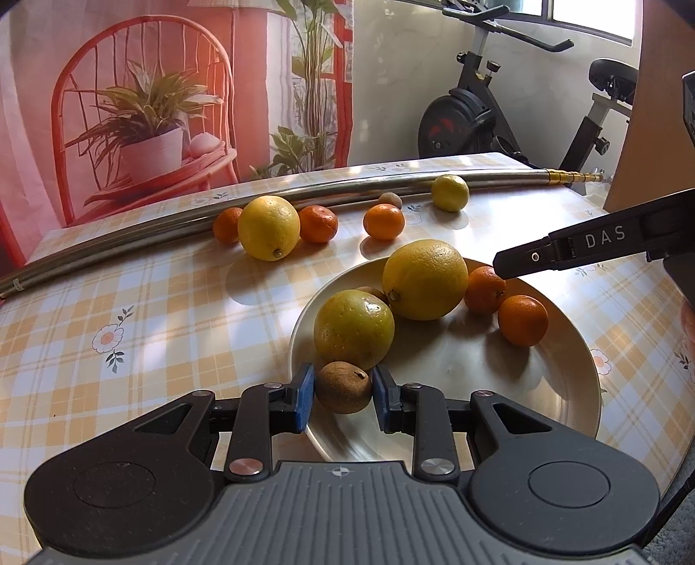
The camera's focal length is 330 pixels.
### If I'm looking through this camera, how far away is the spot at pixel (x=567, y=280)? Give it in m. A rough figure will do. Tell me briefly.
The spot at pixel (x=567, y=280) is at a depth of 0.27m.

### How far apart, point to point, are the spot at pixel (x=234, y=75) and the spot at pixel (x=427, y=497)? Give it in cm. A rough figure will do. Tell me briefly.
The 3D distance between the spot at pixel (x=234, y=75) and the spot at pixel (x=427, y=497) comes to 78cm.

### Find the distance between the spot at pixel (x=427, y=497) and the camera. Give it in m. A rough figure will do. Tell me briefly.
Relative to the camera, the spot at pixel (x=427, y=497) sits at a depth of 0.05m.

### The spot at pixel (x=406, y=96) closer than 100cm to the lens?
No

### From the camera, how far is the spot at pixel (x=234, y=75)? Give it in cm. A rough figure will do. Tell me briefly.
Seen from the camera, the spot at pixel (x=234, y=75) lies at a depth of 57cm.

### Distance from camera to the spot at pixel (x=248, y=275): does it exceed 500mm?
No

